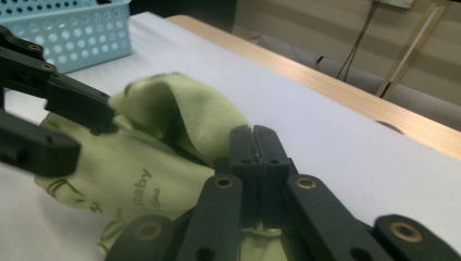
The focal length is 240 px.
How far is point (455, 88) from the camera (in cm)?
108.1
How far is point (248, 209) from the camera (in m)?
0.081
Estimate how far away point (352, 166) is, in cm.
24.9
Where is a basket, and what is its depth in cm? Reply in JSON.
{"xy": [82, 33], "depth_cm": 32.6}
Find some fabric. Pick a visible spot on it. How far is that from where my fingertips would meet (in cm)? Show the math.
Where the fingertips would meet: pixel (248, 143), depth ≈ 11.2 cm
Fabric: pixel (147, 168), depth ≈ 12.0 cm
Ahead = object depth − fingertip depth = 12.0 − 11.2 = 0.8 cm
Right of the fingertips ≈ -5.1 cm
Down from the fingertips ≈ 1.3 cm
Distance = √(ahead² + right² + down²) = √(0.8² + (-5.1)² + 1.3²) = 5.3 cm
